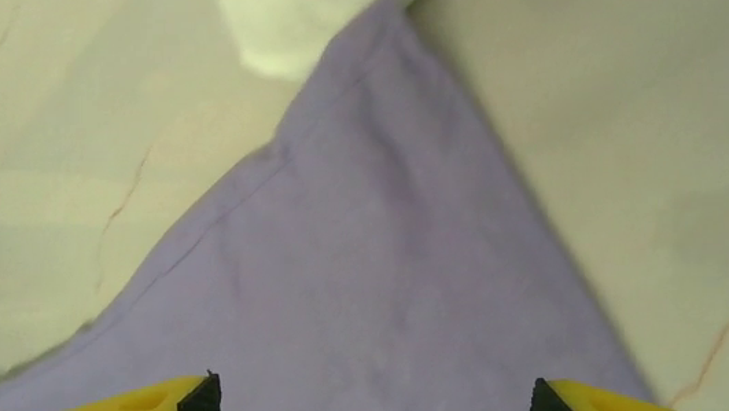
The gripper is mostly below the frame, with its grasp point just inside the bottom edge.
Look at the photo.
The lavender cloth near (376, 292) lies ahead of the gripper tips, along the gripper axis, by 9cm.
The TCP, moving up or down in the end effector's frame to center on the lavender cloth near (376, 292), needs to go 4cm down.
